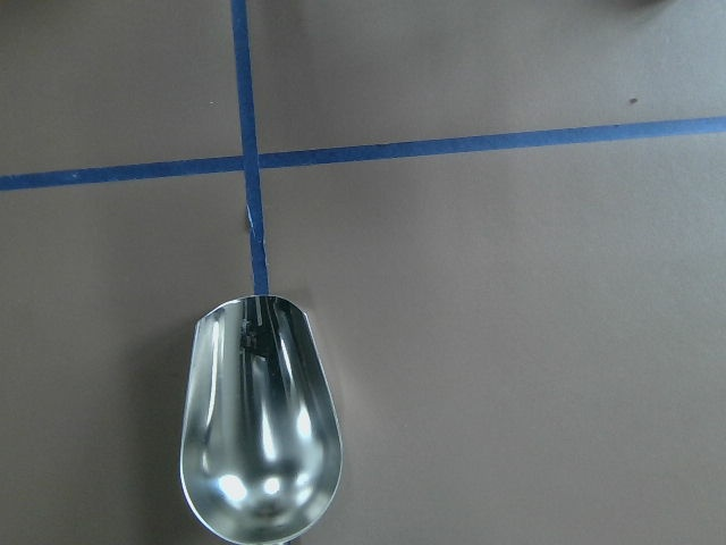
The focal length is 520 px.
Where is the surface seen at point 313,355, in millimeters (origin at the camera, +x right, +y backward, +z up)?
(-33, -340, -55)

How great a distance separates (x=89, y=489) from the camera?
0.356m

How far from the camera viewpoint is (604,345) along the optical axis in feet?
1.167

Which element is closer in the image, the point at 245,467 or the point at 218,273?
the point at 245,467

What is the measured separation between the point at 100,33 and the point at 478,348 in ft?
1.083

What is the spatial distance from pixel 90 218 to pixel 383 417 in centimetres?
23.9

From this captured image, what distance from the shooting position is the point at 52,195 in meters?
0.352

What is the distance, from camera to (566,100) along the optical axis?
0.352 m

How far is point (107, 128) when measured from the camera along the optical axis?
0.351 m

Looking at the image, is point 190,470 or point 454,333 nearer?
point 190,470

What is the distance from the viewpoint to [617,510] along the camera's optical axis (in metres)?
0.358

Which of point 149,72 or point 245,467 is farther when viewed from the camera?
point 149,72

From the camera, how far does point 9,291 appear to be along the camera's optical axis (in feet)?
1.158

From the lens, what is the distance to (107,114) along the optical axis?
351mm

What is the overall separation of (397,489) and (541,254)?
187mm

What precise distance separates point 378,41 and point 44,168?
23.9cm

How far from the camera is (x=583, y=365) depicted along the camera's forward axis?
0.356m

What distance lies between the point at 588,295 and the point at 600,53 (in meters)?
0.163

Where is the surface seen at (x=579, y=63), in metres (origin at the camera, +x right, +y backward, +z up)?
(0.144, -0.352, 0.140)

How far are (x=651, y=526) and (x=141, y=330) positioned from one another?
14.67 inches

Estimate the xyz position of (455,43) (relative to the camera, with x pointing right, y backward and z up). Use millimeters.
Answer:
(61, -351, 152)
